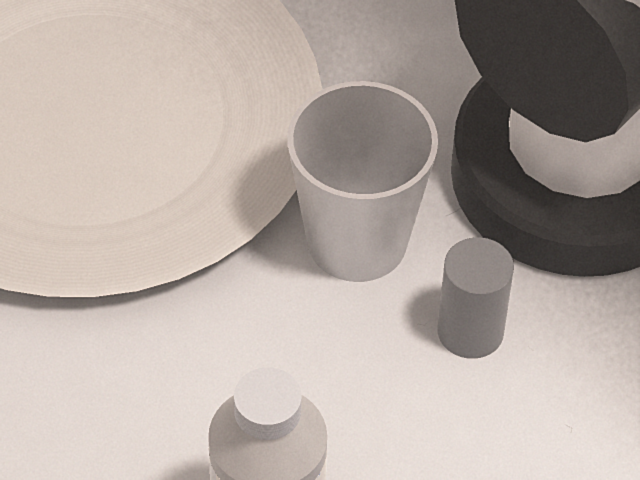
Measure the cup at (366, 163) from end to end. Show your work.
Physical size ≈ 10.4 cm
Endpoints: (350, 82), (388, 272)
Size in pixels = √((388 − 350)² + (272 − 82)²) = 194 px
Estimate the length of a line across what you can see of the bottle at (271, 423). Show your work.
Physical size ≈ 5.1 cm
Endpoints: (211, 423), (324, 423)
Size in pixels = 324 − 211 = 113 px
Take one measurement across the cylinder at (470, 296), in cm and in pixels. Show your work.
Physical size ≈ 3.4 cm
Endpoints: (441, 293), (508, 302)
Size in pixels = √((508 − 441)² + (302 − 293)²) = 68 px
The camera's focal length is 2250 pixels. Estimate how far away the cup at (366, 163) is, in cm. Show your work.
Distance from the camera = focal length × physical size ÷ size in pixels = 2250 × 10.4 ÷ 194 = 120.6 cm
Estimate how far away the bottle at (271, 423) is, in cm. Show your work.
Distance from the camera = focal length × physical size ÷ size in pixels = 2250 × 5.1 ÷ 113 = 101.5 cm
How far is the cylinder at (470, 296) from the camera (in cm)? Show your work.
Distance from the camera = focal length × physical size ÷ size in pixels = 2250 × 3.4 ÷ 68 = 112.5 cm
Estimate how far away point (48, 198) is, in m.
1.194
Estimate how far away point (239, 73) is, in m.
1.242
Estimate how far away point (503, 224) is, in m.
1.161
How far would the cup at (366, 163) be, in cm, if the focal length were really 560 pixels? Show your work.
Distance from the camera = focal length × physical size ÷ size in pixels = 560 × 10.4 ÷ 194 = 30.0 cm
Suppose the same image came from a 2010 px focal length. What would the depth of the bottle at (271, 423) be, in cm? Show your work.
Distance from the camera = focal length × physical size ÷ size in pixels = 2010 × 5.1 ÷ 113 = 90.7 cm
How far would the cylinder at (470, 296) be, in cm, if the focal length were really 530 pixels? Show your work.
Distance from the camera = focal length × physical size ÷ size in pixels = 530 × 3.4 ÷ 68 = 26.5 cm
